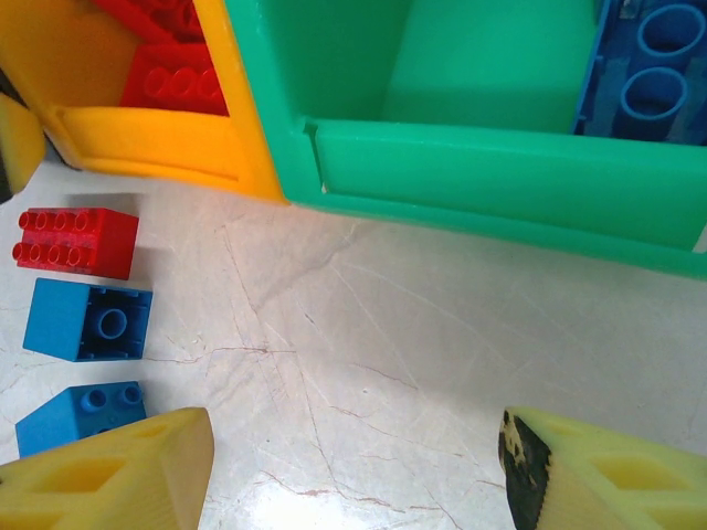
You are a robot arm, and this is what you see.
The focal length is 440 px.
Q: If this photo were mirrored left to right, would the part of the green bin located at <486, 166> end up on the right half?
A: No.
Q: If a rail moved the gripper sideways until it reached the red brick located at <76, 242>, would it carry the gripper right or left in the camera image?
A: Left.
